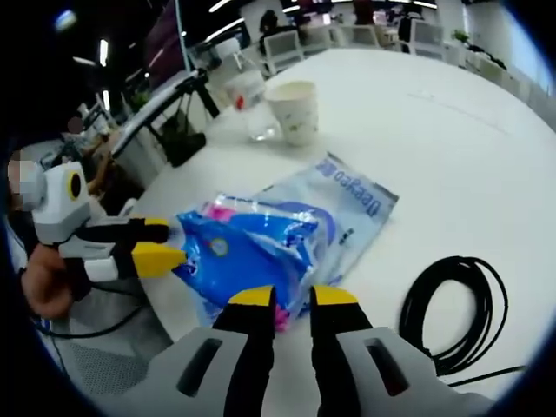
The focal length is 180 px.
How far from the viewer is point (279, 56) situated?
1.728m

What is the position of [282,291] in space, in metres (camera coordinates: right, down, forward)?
(-0.003, 0.065, 0.127)

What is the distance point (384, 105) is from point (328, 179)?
0.221 meters

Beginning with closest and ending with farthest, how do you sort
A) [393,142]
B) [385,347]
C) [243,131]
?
[385,347] → [393,142] → [243,131]

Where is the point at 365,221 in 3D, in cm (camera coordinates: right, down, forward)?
(7.1, 1.5, 15.5)

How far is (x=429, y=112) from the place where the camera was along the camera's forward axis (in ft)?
0.748

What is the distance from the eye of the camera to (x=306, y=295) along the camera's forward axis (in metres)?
0.129

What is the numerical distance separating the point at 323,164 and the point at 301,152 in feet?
0.188

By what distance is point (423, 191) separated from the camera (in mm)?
159

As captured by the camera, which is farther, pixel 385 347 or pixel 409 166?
pixel 409 166

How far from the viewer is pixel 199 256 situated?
14.8 centimetres

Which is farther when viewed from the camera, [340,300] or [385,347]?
[340,300]

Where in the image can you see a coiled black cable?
[457,299]

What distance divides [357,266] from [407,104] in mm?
314

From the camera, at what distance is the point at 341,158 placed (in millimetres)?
219

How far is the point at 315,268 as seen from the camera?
0.131 m

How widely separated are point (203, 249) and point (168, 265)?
0.036m

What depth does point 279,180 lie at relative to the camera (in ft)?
0.743

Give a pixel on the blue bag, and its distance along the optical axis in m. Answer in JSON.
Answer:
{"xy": [252, 252], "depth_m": 0.138}

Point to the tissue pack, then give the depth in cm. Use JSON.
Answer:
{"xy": [347, 205], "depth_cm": 16.7}
